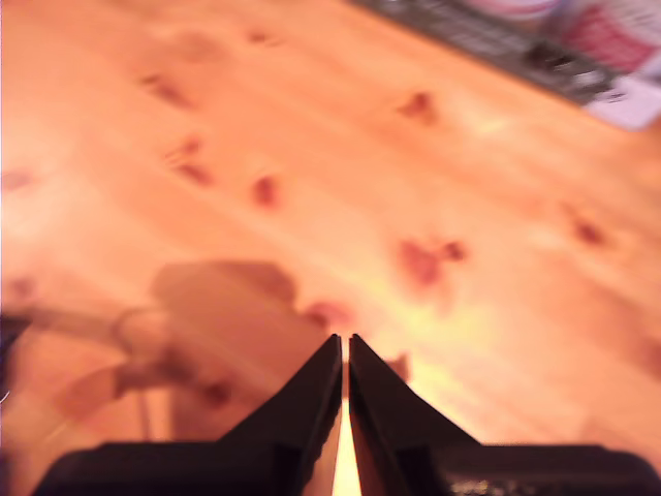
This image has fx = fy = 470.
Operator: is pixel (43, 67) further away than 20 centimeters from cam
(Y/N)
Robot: Y
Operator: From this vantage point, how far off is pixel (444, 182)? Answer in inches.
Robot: 14.7 inches
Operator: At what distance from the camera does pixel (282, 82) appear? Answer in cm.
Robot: 38.9 centimeters
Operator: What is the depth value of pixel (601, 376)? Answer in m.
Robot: 0.338 meters
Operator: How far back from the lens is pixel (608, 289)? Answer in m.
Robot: 0.356 meters
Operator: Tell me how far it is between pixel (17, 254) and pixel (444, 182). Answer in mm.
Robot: 325 millimeters
